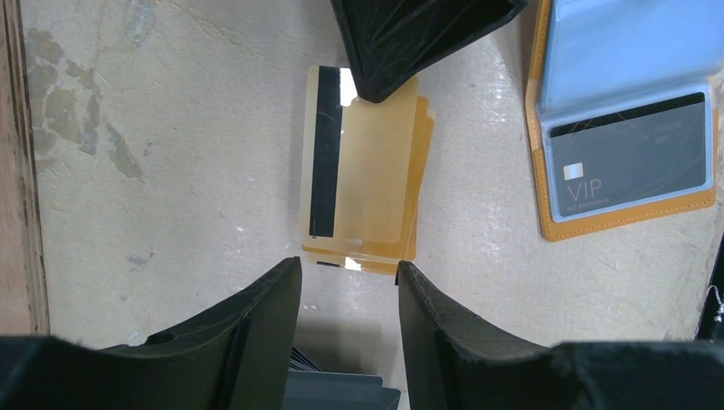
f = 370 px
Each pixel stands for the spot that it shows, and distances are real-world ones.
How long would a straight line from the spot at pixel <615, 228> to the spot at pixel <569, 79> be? They're about 10 cm apart.
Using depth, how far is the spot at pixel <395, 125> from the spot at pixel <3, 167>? Looks like 22 cm.
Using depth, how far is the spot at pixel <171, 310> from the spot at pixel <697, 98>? Straight line: 34 cm.
